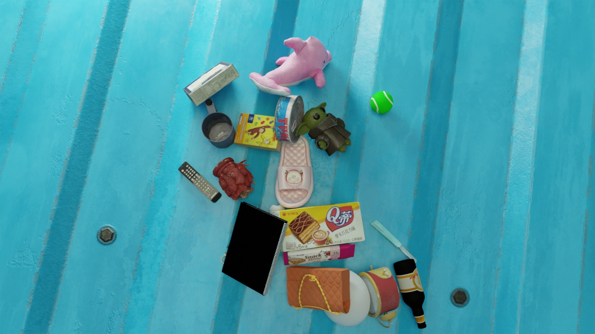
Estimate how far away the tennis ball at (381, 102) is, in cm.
123.1
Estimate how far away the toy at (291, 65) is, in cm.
118.6
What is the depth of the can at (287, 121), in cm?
116.5
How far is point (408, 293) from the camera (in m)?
1.128
